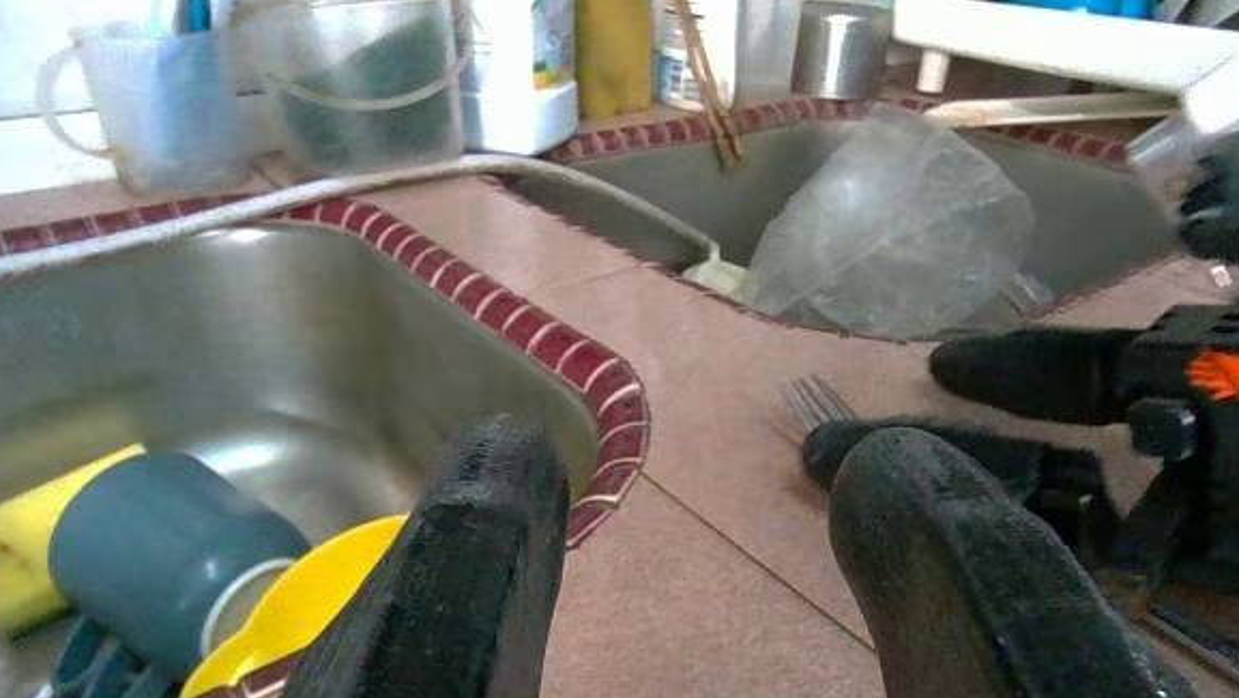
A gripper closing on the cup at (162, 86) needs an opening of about 102 mm.
